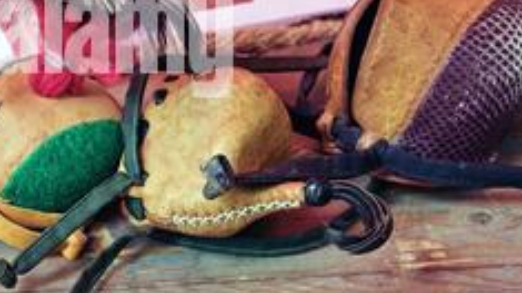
**Checking: how far is the tan leather hood near (x=205, y=138) from the brown leather hood near (x=405, y=43)?**
7.0 centimeters

**Grasp planning: width of the tan leather hood near (x=205, y=138)?**
5.0 centimeters

